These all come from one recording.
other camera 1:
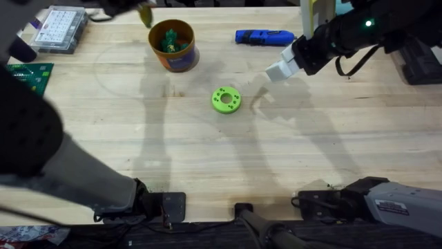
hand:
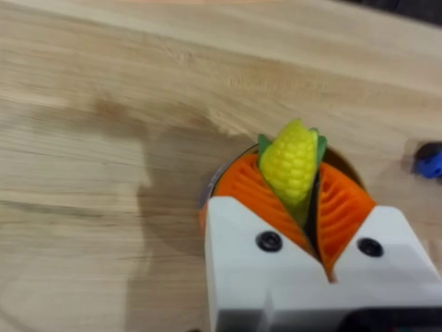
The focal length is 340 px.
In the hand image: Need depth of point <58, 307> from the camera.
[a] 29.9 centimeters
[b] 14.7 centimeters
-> a
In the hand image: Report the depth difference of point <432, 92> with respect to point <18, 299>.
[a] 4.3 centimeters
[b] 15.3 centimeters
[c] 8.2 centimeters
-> b
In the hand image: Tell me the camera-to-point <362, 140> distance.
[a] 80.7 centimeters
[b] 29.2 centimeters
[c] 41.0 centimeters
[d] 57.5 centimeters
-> c
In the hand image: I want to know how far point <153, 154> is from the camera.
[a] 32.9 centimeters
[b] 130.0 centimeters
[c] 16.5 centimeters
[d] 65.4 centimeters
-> a
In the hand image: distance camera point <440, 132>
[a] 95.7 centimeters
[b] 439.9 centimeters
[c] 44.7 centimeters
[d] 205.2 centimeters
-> c
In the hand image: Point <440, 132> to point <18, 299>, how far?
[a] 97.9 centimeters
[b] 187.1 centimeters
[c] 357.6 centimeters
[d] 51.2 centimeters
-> d
